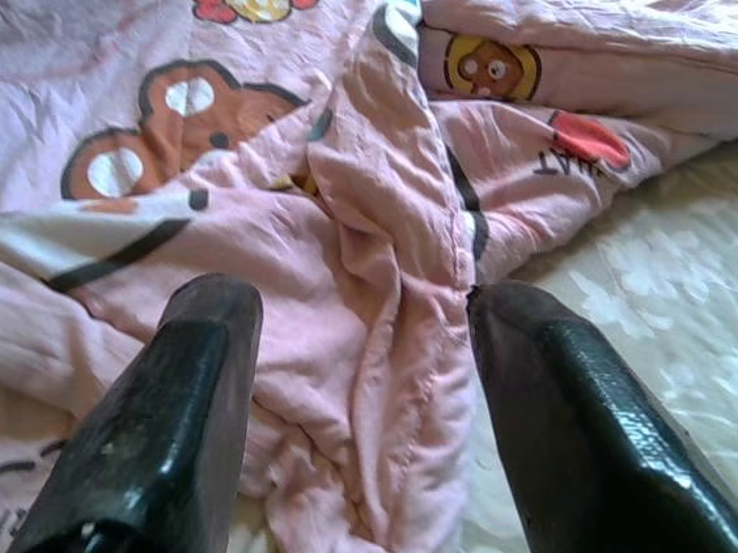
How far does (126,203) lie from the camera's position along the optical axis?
26.9 centimetres

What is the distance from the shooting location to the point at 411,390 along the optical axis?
10.47 inches

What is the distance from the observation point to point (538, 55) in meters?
0.388

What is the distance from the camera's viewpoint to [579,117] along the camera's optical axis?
39.1 cm

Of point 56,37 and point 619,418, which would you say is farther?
point 56,37

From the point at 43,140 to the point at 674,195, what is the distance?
0.492 metres

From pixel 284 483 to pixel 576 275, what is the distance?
24.6cm

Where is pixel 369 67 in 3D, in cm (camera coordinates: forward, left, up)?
(31.4, 0.0, 12.8)

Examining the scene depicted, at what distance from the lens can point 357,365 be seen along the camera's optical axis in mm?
276

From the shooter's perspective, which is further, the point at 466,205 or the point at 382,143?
the point at 466,205

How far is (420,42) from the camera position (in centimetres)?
38.9

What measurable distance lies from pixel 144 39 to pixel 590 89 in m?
0.367

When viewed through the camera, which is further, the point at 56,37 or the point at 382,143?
the point at 56,37

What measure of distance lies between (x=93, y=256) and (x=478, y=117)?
0.260m

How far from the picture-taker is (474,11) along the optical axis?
1.253 feet

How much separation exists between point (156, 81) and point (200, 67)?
38 mm

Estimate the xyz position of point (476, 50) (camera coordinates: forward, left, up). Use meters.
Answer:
(0.390, -0.081, 0.170)

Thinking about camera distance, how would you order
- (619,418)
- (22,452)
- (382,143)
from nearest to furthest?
(619,418), (22,452), (382,143)

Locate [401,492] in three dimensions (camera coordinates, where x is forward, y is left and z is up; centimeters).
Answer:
(25.0, -1.5, -10.3)

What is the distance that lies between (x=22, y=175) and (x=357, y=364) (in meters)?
0.272

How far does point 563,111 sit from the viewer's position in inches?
15.50

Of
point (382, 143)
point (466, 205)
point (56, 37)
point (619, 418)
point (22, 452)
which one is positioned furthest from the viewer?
point (56, 37)

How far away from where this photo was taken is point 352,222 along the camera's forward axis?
29.4cm
